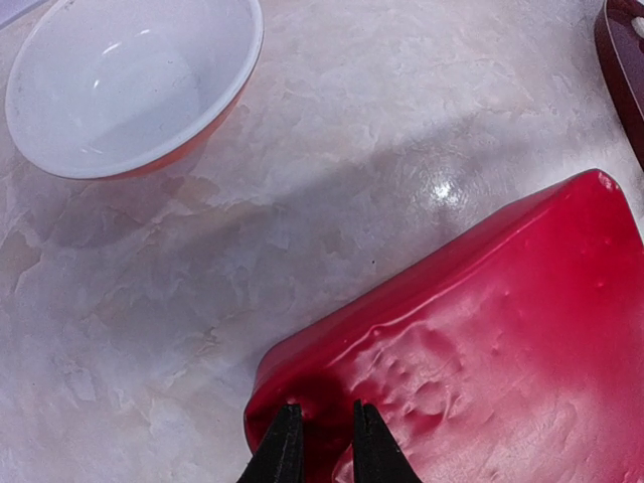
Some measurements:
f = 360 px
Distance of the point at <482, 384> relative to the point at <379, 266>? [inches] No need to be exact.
About 3 in apart.
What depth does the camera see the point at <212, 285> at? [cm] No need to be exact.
16 cm, roughly.
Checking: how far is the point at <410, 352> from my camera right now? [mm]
Maybe 95 mm.
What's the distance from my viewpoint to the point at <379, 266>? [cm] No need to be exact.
Maybe 17 cm.
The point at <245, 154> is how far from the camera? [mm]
Depth: 166 mm.
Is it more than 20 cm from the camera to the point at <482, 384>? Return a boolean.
false
